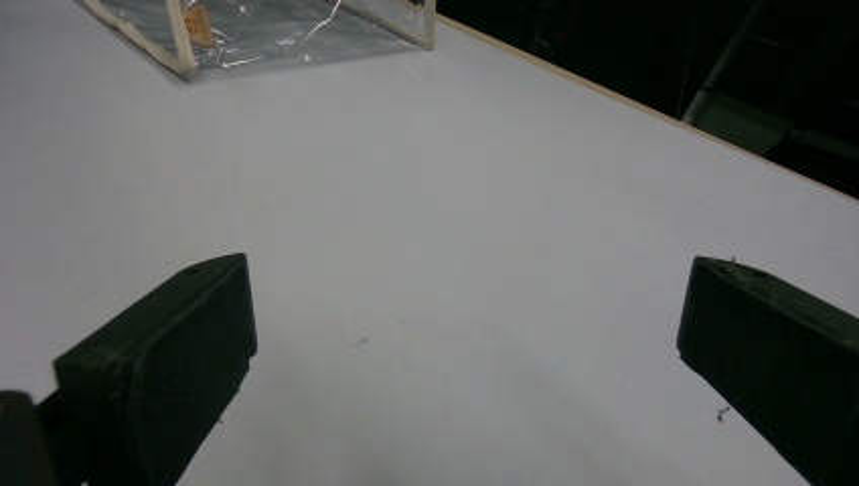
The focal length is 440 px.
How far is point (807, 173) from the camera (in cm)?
92.3
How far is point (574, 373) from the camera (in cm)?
17.5
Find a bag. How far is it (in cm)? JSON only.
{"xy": [274, 27], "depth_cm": 40.9}
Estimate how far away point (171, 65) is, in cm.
30.4
